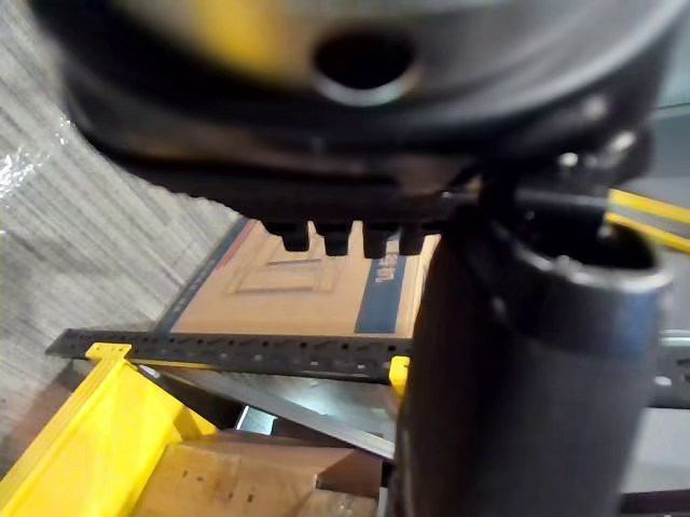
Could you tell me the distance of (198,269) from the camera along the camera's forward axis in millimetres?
914

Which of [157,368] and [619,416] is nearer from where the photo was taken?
[619,416]

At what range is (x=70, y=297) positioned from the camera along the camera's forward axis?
2.213ft

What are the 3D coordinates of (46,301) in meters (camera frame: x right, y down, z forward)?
(-0.626, 0.046, 0.638)

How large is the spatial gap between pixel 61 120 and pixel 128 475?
2.378 feet

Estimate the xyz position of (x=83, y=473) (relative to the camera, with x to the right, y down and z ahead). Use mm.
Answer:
(-435, 308, 500)

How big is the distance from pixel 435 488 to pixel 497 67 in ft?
0.24

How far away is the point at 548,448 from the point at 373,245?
8.0 cm

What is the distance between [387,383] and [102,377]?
498 millimetres

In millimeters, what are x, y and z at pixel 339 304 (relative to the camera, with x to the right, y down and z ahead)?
(-37, 49, 590)

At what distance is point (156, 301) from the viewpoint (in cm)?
84.1

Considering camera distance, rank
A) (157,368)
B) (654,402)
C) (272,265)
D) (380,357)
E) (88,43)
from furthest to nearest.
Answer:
1. (272,265)
2. (157,368)
3. (380,357)
4. (654,402)
5. (88,43)

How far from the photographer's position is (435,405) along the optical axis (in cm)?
6.2

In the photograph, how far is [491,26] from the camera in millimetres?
41

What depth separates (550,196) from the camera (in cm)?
5.0

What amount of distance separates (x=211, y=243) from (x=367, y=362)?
2.670 ft

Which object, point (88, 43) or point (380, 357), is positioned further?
point (380, 357)

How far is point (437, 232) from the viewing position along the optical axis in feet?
0.29

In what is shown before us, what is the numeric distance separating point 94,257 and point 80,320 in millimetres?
139

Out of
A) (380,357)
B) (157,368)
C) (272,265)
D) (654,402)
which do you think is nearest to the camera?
(654,402)

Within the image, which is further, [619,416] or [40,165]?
[40,165]

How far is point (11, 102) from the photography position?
0.59 metres

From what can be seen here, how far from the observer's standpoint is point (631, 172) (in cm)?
5.2
